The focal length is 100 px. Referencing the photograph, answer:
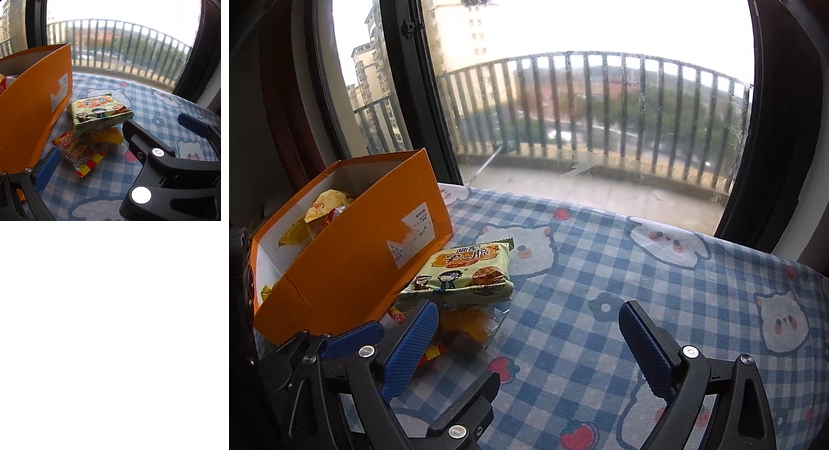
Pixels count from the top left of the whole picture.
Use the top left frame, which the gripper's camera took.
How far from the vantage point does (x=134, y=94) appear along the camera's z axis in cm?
25.3

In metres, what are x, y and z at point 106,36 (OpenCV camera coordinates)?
(-0.011, -0.324, 0.373)

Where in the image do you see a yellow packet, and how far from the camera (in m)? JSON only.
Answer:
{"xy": [107, 139], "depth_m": 0.145}

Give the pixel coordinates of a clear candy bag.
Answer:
(82, 153)

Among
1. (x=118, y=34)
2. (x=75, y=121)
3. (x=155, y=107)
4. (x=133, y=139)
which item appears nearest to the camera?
(x=133, y=139)

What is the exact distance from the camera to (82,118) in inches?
5.05

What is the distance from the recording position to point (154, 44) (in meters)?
0.36

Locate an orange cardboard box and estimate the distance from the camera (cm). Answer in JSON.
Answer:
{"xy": [22, 115], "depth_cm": 7.4}

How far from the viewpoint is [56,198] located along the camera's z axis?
0.279 feet

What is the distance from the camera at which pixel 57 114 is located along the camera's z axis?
166 millimetres

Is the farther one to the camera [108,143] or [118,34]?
[118,34]

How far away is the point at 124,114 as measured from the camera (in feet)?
0.46

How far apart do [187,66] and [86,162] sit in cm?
55.0

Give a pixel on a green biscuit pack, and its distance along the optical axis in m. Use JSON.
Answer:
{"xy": [100, 113], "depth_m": 0.138}

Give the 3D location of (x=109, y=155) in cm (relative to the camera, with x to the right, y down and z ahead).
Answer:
(-0.2, 6.5, 14.2)

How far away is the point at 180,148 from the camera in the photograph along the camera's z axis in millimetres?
165

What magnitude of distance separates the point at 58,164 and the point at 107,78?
0.24 metres

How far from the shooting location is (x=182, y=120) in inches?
5.05

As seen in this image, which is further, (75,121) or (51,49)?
(51,49)

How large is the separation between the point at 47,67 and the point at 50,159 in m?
0.10

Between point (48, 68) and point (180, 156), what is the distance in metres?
0.25
